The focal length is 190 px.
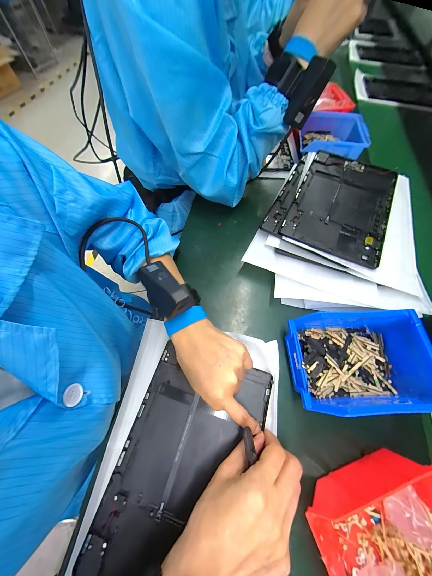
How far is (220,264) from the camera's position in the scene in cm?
33.5

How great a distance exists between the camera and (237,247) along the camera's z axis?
34.7 centimetres

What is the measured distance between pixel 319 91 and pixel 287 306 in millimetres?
303

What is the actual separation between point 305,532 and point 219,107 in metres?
0.53

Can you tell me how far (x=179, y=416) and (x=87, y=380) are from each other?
0.389ft

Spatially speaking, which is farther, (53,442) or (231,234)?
(231,234)

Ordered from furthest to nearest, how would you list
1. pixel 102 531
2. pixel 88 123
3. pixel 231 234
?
pixel 88 123 → pixel 231 234 → pixel 102 531

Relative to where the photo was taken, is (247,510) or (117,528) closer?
(247,510)

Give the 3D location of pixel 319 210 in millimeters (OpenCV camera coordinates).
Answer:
(179, -133, 321)

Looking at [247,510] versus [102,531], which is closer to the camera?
[247,510]

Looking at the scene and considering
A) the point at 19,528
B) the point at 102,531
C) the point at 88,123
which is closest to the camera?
the point at 19,528

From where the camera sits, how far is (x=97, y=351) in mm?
198

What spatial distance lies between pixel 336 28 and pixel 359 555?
1.984 ft

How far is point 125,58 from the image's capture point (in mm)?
243

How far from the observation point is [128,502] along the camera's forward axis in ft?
0.67

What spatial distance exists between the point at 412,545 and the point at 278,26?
31.49 inches

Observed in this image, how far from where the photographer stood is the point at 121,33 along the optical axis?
22.1cm

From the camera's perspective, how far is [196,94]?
243mm

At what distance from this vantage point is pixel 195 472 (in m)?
0.22

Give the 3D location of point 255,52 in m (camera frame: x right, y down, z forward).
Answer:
(0.086, -0.511, 0.403)

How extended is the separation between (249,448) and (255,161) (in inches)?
15.99

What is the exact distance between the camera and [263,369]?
0.26 m

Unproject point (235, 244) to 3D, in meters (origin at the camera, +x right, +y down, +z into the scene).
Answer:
(0.037, -0.082, 0.351)
